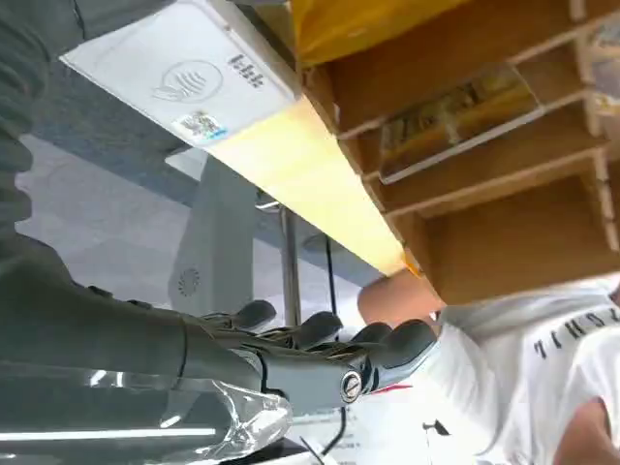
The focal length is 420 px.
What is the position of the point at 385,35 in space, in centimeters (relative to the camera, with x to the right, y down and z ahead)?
(2.9, -7.7, 16.4)

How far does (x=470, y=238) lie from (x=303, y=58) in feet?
0.509

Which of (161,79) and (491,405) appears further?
(491,405)

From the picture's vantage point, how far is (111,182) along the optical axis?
5.594 ft

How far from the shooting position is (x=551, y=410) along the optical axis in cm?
71.5

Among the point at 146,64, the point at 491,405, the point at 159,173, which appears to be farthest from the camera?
the point at 159,173

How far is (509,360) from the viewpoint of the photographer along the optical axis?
2.394 feet

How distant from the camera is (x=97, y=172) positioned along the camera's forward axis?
5.345 feet

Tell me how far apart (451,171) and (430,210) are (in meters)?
0.072

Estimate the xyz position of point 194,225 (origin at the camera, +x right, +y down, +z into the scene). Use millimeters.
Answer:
(-393, -24, 1421)

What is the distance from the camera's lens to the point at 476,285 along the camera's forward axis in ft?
0.829

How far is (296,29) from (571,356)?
0.786 metres

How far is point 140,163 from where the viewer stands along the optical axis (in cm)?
160.4

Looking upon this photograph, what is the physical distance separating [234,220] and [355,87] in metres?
1.315

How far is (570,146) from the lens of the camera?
0.179 metres

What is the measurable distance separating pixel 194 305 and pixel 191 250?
18.8 centimetres

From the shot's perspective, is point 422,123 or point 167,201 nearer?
point 422,123

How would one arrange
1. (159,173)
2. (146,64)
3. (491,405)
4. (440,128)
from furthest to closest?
(159,173)
(491,405)
(146,64)
(440,128)

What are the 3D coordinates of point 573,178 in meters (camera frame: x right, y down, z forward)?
(0.152, -0.031, 0.242)

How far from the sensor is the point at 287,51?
0.232 metres

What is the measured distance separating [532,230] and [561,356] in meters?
0.624

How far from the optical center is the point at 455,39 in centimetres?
17.1
